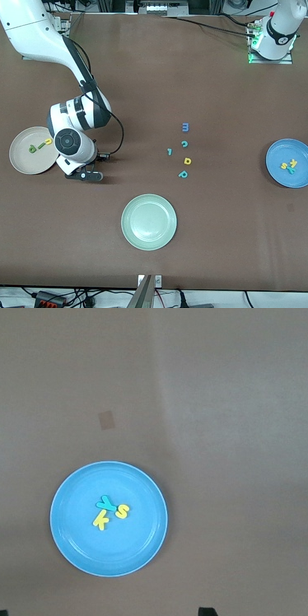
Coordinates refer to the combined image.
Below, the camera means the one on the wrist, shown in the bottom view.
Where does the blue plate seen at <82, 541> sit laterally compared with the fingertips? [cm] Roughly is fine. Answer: left by 6 cm
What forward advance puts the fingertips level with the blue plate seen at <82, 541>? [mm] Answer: 390 mm
